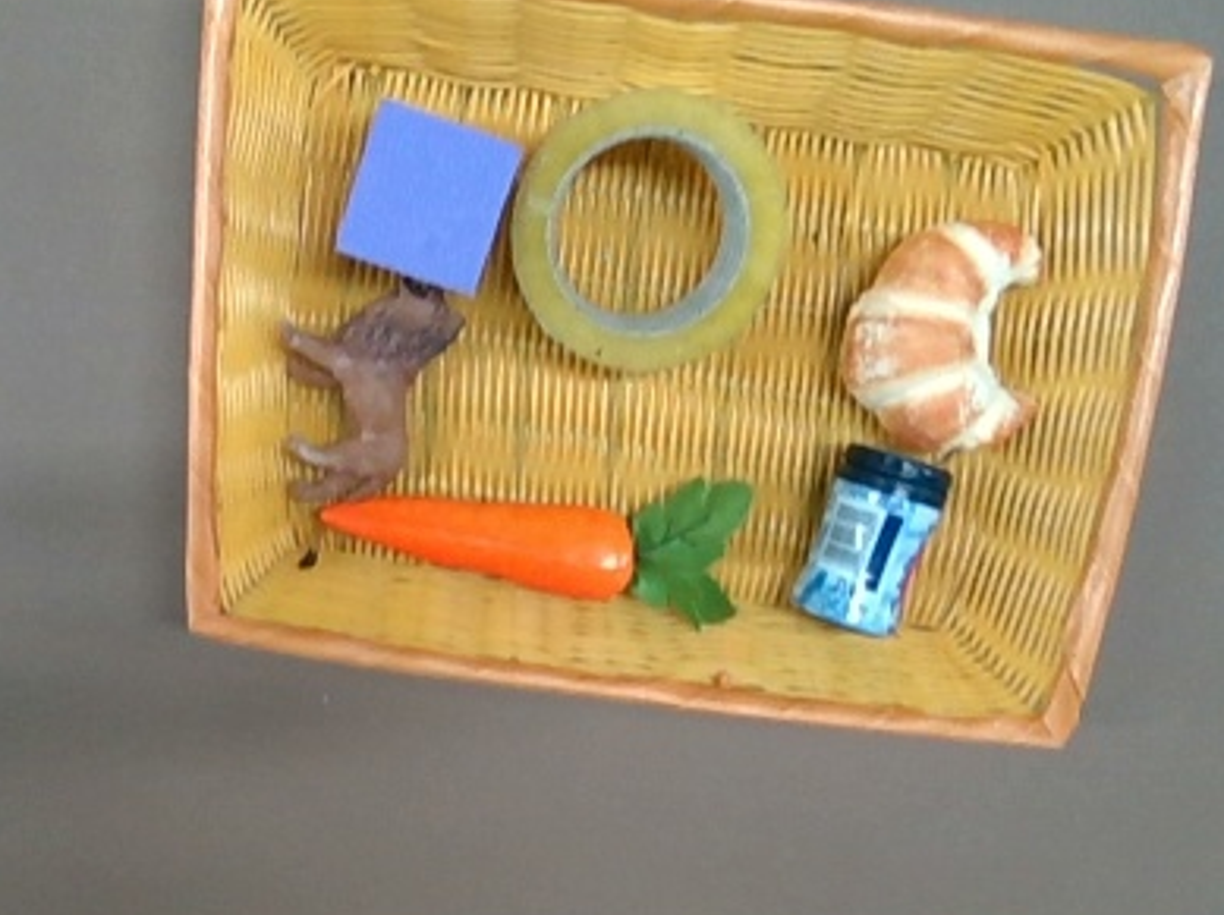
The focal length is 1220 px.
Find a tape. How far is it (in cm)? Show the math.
Pixel: (659, 338)
Edges: (648, 92), (648, 372)
Apparent span = 372 − 92 = 280 px
Physical span ≈ 11.1 cm
Distance from the camera = focal length × physical span / apparent span = 1220 × 11.1 / 280 = 48.4 cm
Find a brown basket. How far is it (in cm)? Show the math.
Pixel: (904, 117)
Edges: (194, 285), (1153, 400)
Apparent span = √((1153 − 194)² + (400 − 285)²) = 966 px
Physical span ≈ 39.3 cm
Distance from the camera = focal length × physical span / apparent span = 1220 × 39.3 / 966 = 49.6 cm
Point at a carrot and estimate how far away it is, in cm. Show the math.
Pixel: (555, 548)
Edges: (324, 520), (719, 553)
Apparent span = √((719 − 324)² + (553 − 520)²) = 396 px
Physical span ≈ 18.1 cm
Distance from the camera = focal length × physical span / apparent span = 1220 × 18.1 / 396 = 55.8 cm
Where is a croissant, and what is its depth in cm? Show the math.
Pixel: (917, 328)
Edges: (937, 454), (942, 224)
Apparent span = √((942 − 937)² + (454 − 224)²) = 230 px
Physical span ≈ 9.7 cm
Distance from the camera = focal length × physical span / apparent span = 1220 × 9.7 / 230 = 51.5 cm
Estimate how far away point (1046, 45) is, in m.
0.463
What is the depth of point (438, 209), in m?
0.485
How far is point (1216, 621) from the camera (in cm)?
57.4
